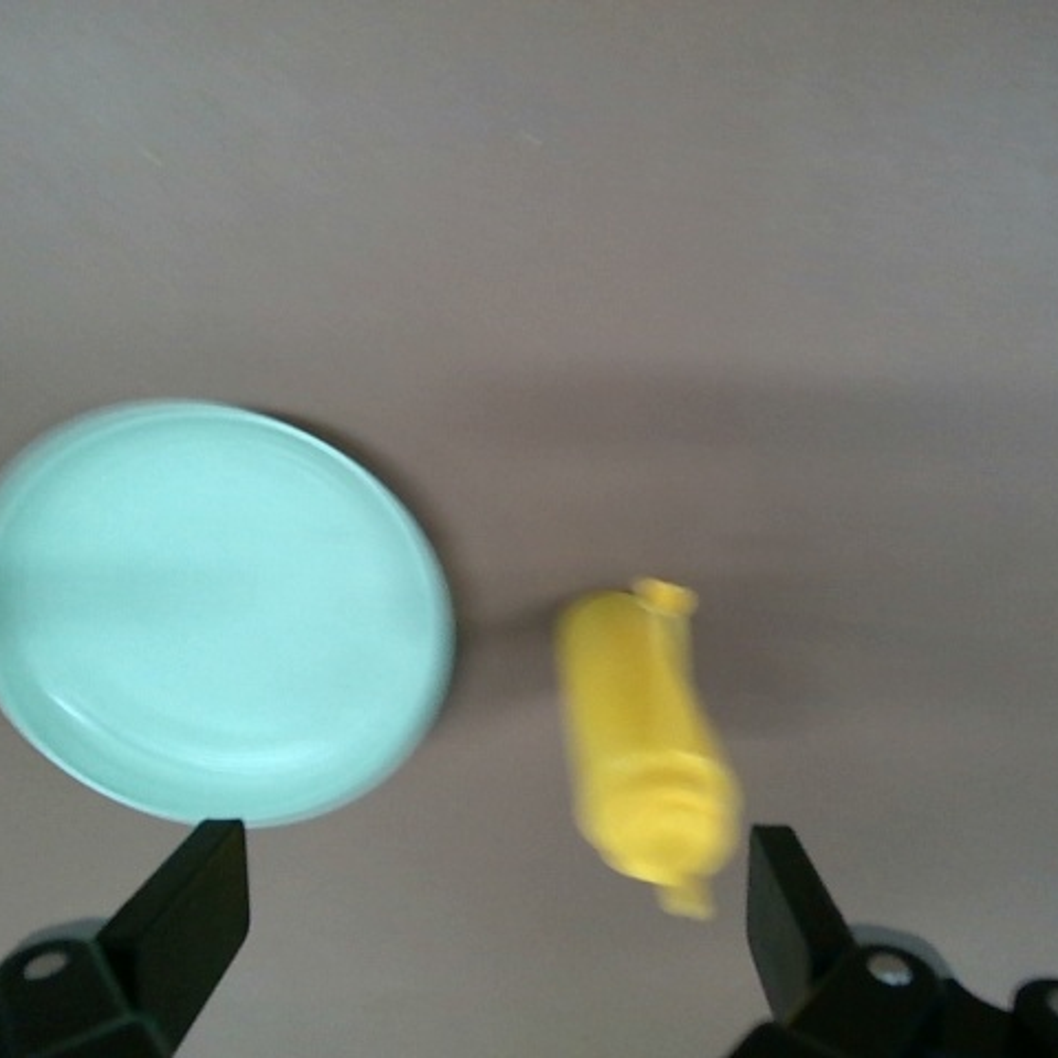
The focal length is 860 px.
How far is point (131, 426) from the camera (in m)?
0.35
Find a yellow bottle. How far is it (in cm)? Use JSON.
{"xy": [653, 781], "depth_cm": 27.3}
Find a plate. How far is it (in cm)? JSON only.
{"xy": [208, 616], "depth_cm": 38.7}
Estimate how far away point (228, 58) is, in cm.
32.3
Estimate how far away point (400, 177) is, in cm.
34.1
